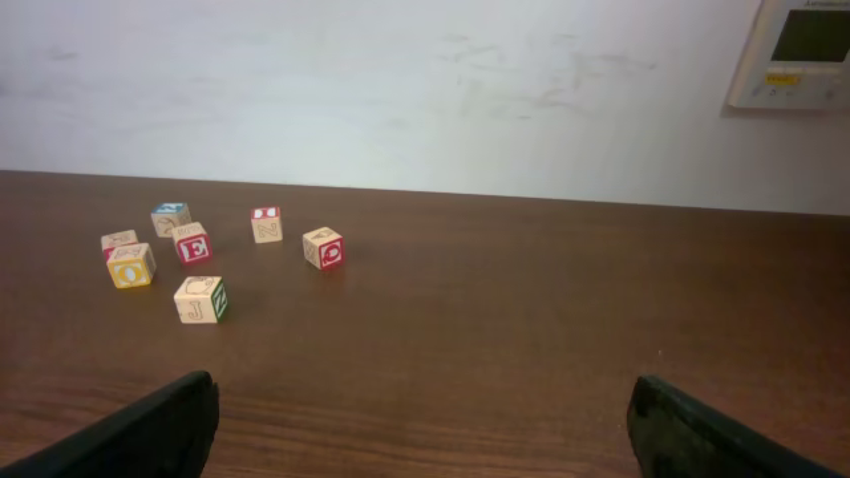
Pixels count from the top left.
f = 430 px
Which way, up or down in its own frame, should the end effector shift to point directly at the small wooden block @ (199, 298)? Down
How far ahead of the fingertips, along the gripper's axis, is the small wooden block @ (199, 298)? 0.230 m
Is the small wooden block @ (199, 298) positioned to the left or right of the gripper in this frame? Left
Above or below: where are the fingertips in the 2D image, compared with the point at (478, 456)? Above
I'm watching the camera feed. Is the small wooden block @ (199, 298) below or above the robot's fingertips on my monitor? Above
